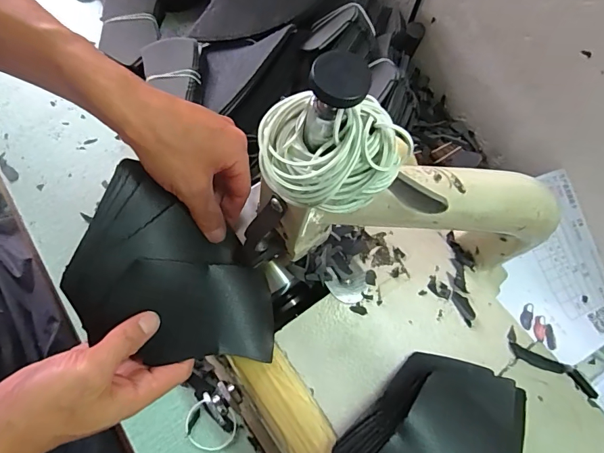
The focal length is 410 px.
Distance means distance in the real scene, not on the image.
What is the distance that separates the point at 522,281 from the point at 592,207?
4.20 inches

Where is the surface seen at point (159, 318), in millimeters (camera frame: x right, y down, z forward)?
(-109, 70, 299)

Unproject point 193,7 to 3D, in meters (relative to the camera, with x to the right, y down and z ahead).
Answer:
(-0.164, -0.331, 0.600)

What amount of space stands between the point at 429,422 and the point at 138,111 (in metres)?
0.29

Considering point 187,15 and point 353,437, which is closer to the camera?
point 353,437

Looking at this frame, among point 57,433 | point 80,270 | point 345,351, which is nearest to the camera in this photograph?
point 57,433

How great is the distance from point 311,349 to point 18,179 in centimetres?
42.6

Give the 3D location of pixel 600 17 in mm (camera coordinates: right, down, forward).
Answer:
(254, -179, 369)

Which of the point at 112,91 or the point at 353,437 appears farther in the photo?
the point at 353,437

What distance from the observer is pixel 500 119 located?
0.50 m

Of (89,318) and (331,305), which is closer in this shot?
(89,318)

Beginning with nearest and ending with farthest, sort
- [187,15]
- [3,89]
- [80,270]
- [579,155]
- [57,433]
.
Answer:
1. [57,433]
2. [80,270]
3. [579,155]
4. [3,89]
5. [187,15]

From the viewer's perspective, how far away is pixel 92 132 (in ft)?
1.71

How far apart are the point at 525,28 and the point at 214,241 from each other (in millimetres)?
376

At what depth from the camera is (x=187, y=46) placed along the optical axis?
18.97 inches

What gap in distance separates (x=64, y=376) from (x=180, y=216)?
13.7 centimetres

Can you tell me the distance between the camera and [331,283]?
1.150 feet

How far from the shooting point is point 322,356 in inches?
12.89

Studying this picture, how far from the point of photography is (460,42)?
0.50 meters

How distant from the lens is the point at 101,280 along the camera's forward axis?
0.954 ft

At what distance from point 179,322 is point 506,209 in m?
0.24

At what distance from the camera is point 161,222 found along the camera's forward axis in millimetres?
309

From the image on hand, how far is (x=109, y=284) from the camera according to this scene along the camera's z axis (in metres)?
0.29
